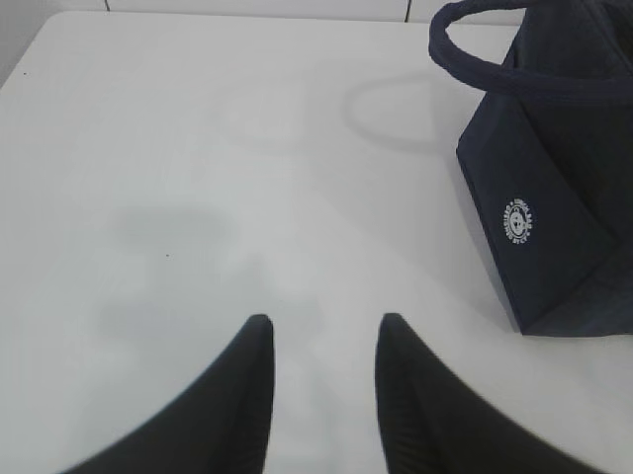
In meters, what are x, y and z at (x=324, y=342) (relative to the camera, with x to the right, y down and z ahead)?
(0.005, 0.071, 0.283)

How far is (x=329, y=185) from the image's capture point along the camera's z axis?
36.3 cm

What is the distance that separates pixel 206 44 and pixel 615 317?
0.407 metres

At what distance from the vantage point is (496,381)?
271mm

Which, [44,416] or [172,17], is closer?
[44,416]

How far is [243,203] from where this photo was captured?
1.146 feet

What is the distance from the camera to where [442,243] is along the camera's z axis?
0.330 meters

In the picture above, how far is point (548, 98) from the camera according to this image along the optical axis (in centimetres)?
21.1

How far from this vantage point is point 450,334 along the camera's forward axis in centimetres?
28.8

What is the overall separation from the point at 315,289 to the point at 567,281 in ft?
0.461

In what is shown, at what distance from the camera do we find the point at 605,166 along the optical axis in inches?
8.26

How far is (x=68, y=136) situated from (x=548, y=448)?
0.405 metres

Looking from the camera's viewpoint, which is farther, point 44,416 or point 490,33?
point 490,33

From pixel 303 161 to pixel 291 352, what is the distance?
157mm

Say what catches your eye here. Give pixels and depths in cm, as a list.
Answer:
- bag (554,197): 24.4 cm

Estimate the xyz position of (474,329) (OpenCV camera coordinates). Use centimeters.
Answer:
(9.4, 6.5, 29.0)

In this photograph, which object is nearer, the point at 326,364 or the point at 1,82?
the point at 326,364

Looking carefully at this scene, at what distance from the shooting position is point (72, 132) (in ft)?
1.283
